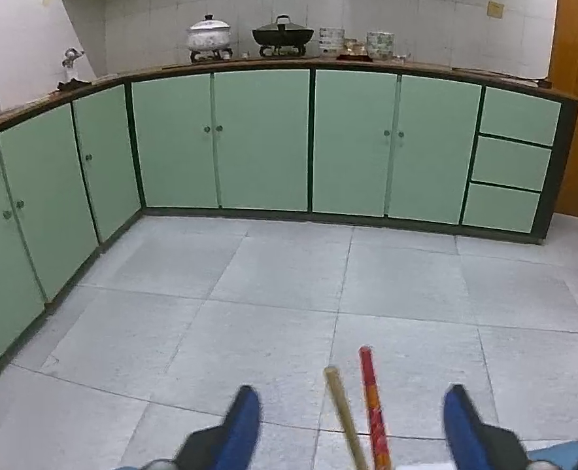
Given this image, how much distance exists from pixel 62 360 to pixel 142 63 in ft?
6.21

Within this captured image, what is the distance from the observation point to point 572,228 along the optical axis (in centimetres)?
196.5

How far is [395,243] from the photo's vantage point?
70.85 inches

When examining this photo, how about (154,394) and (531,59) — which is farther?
(531,59)

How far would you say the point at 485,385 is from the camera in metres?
1.03

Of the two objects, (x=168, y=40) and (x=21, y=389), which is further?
(x=168, y=40)

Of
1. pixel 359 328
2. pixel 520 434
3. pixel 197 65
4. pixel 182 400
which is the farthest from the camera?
pixel 197 65

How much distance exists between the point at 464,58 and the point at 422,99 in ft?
2.08

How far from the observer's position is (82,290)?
1562 millimetres

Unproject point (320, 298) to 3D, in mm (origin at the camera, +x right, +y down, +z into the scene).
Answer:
(112, 231, 1449)

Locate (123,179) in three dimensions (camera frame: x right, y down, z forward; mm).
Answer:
(-854, -304, 1945)

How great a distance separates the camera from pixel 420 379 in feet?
3.54

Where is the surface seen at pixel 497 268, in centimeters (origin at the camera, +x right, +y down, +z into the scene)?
(91.4, 12.6, 159.7)

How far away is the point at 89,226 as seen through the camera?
169.1 centimetres

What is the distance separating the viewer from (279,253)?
1746 mm

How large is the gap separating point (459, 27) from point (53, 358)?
7.922 feet

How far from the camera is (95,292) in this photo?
60.96 inches

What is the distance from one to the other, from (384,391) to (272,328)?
0.43 meters

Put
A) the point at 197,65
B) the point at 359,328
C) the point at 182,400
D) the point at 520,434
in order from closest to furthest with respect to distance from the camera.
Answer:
the point at 520,434, the point at 182,400, the point at 359,328, the point at 197,65

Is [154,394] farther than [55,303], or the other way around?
[55,303]

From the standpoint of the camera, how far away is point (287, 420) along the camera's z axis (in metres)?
0.98

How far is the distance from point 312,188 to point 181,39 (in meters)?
1.30

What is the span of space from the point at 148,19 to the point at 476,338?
2507mm
